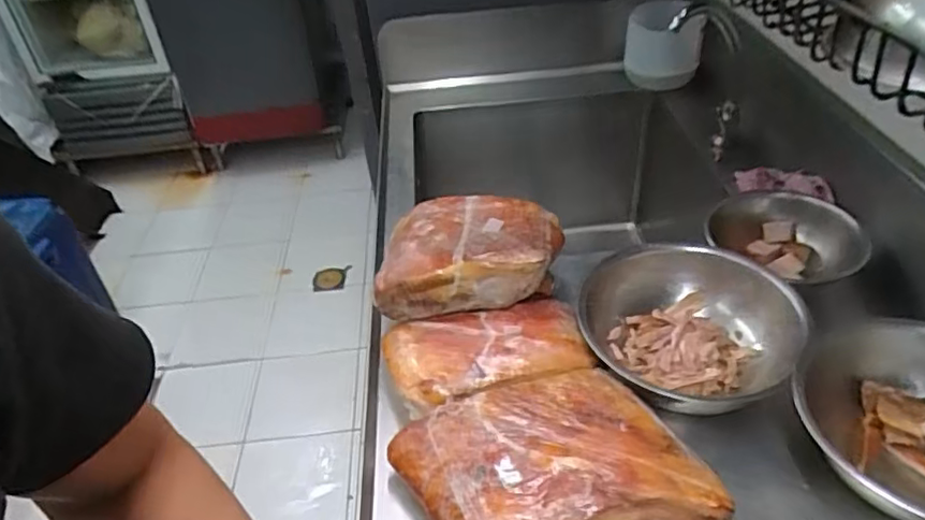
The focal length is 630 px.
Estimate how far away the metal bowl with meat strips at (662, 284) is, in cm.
73.4
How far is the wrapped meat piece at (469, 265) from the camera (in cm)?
78.6
